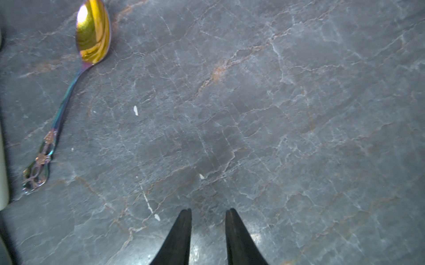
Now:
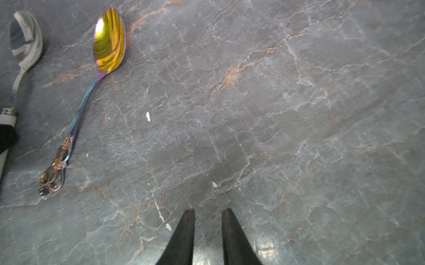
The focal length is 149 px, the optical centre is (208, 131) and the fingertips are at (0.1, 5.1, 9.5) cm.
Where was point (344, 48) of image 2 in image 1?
[323, 49]
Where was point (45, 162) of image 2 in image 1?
[26, 157]
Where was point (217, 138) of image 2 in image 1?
[204, 132]
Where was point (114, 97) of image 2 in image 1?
[99, 90]
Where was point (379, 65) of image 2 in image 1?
[352, 67]
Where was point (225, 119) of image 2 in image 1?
[212, 114]
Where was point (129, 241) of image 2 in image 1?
[118, 232]
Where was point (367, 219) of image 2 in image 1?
[335, 204]
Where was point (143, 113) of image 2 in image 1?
[130, 107]
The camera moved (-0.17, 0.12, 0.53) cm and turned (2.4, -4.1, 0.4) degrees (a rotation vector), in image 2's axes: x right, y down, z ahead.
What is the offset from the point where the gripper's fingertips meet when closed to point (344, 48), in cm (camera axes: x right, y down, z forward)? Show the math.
In image 1: (323, 49)
Lens distortion: small
With the camera's turn undone = (323, 49) rotated by (-2.4, 4.1, -0.4) degrees = (338, 51)
Disparity in x = 338 - 344 = -6 px, too small to triangulate
Depth by eye ~ 14.2 cm
Right of the camera ~ 13.0 cm
Down from the camera ~ -7.5 cm
Offset = (right, down, depth) - fingertips = (13.0, -7.5, 14.2) - (0.1, 5.1, 9.5) = (12.9, -12.6, 4.7) cm
Between the fingers? no
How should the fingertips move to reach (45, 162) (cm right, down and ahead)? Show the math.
In image 1: (26, 157)
Lens distortion: small
With the camera's turn undone = (26, 157) rotated by (-2.4, 4.1, -0.4) degrees = (49, 162)
Disparity in x = 49 - 45 = 4 px, too small to triangulate
Depth by eye ~ 13.4 cm
Right of the camera ~ -14.7 cm
Down from the camera ~ 2.6 cm
Offset = (right, down, depth) - fingertips = (-14.7, 2.6, 13.4) - (0.1, 5.1, 9.5) = (-14.8, -2.5, 3.9) cm
Between the fingers? no
